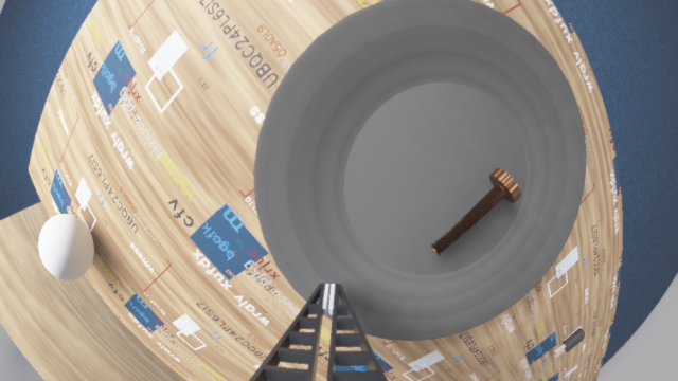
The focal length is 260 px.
[request] Could you estimate how far the plate at pixel [416, 163] is from the camera, in millimeters? Roughly is fine.
[reply] 146mm
[request] In the actual world, the bolt at pixel [488, 202] is how far from the ball at pixel [66, 247], in millimeters? Roughly is fine.
[reply] 334mm
[request] Of the charger at pixel [570, 342] and the ball at pixel [66, 247], which sits deeper in the scene?
[reply] The charger
[request] Which is nearer in depth, the bolt at pixel [488, 202] or the point at [380, 331]?
[reply] The bolt at pixel [488, 202]
[request] How far do you reckon the charger at pixel [570, 342] is from the plate at pixel [416, 163], in millimeters? Roughly is fine.
[reply] 343mm
[request] Check whether the point at [281, 151] lies at a greater depth than the point at [140, 164]. Write 1 for yes and 0 for no.
[reply] 0
[request] Let me know the depth of the point at [95, 286]. Answer in millimeters. Roughly is fine.
[reply] 197mm
[request] Say the depth of the point at [212, 169]. Answer in millimeters. Roughly is fine.
[reply] 154mm
